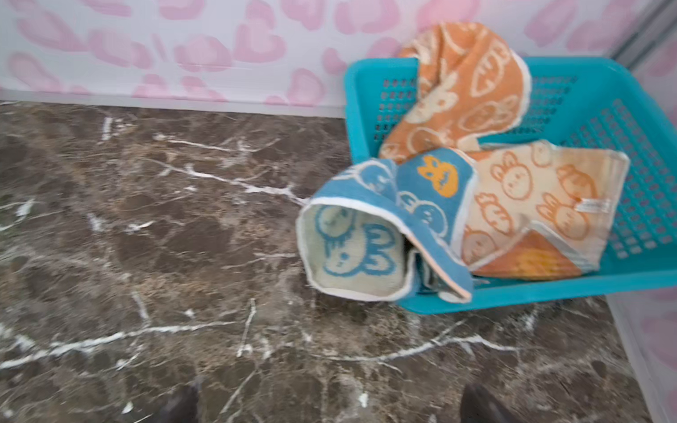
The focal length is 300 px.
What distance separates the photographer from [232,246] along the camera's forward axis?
1.111 ft

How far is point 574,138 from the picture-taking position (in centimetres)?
42.8

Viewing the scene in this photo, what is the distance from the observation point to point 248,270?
32.8cm

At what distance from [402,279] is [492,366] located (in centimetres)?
17.4

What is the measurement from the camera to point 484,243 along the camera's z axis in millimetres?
367

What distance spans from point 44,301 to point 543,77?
23.93 inches

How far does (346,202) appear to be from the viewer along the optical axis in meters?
0.22

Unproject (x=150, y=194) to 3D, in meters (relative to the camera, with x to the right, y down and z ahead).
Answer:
(-0.229, -0.019, 0.359)

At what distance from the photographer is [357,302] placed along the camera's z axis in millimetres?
324

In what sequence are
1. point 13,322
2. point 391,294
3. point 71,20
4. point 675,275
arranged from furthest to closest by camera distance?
point 71,20 > point 13,322 > point 675,275 > point 391,294

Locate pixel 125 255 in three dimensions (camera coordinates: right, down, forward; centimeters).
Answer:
(-23.5, 4.6, 32.1)

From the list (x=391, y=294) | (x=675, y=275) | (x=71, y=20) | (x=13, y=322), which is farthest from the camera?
(x=71, y=20)

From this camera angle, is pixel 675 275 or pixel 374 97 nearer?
pixel 675 275

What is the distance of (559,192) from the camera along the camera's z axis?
0.41 meters

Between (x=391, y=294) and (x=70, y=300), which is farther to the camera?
(x=70, y=300)

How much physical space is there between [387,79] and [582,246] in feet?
1.00

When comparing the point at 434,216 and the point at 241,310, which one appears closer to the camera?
the point at 241,310

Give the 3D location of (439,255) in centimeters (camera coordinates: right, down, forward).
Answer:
(7.4, 3.1, 22.3)

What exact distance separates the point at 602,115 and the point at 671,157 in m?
0.09

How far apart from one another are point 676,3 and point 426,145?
29.4 centimetres

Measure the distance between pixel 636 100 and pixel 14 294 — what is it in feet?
2.32

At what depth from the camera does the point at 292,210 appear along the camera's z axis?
1.206 ft

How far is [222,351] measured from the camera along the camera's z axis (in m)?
0.29
